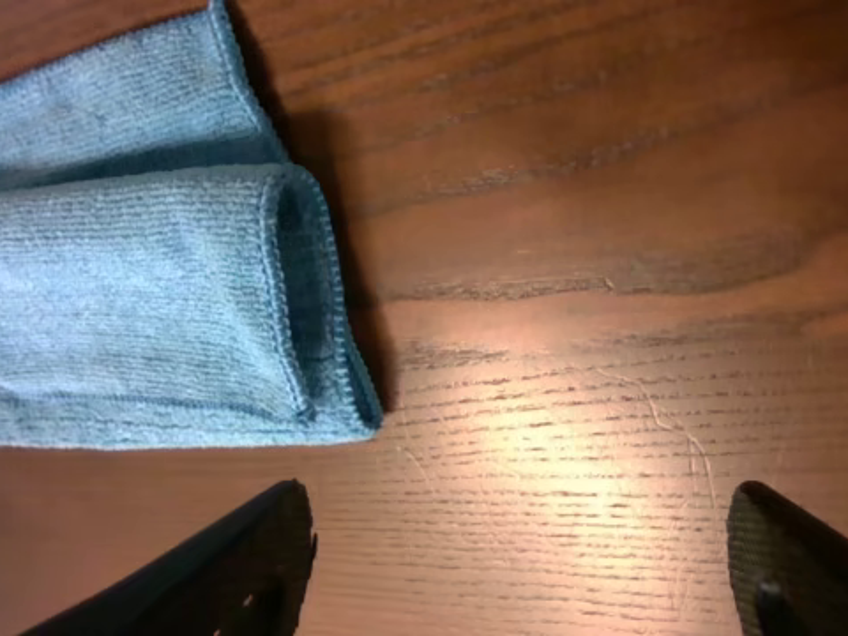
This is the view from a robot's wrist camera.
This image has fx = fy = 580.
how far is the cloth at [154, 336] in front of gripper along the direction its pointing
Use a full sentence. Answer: Ignoring sideways offset, the cloth at [154, 336] is ahead of the fingertips along the gripper's pointing direction by 8.4 cm.
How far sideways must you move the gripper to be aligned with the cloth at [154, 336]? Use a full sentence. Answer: For the fingers to line up with the cloth at [154, 336], the hand should shift 11.1 cm to the left.
